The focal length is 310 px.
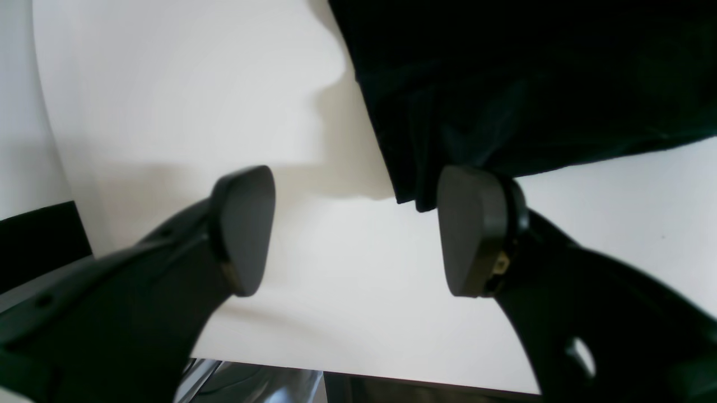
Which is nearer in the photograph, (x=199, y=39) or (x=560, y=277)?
(x=560, y=277)

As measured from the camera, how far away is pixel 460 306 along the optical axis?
19.5 centimetres

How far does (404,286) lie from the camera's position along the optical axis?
0.664 feet

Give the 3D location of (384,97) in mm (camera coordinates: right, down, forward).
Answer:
(11, -58, 165)

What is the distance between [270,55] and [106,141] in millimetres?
161

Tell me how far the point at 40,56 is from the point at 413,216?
312 mm

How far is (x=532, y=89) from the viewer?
14.4cm

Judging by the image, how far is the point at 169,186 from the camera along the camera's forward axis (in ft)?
0.77

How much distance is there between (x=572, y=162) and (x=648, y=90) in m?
0.04

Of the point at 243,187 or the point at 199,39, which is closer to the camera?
the point at 243,187

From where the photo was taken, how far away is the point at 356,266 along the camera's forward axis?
0.21 meters

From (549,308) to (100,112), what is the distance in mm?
308

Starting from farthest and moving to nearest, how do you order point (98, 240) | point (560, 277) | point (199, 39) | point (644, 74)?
point (98, 240) → point (199, 39) → point (644, 74) → point (560, 277)

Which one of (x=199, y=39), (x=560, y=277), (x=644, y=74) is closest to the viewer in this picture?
(x=560, y=277)

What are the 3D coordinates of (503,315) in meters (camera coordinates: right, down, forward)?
(0.086, 0.069, 0.188)

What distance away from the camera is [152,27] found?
0.20m

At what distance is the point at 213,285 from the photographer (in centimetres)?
8.0

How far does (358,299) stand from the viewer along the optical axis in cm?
21.7

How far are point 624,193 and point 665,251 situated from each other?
1.47 inches

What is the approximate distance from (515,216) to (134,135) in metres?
0.27

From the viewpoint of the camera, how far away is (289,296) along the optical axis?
0.776ft

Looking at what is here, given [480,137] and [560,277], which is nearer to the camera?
[560,277]

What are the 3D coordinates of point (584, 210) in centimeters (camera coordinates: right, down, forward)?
(11.6, 0.3, 15.9)
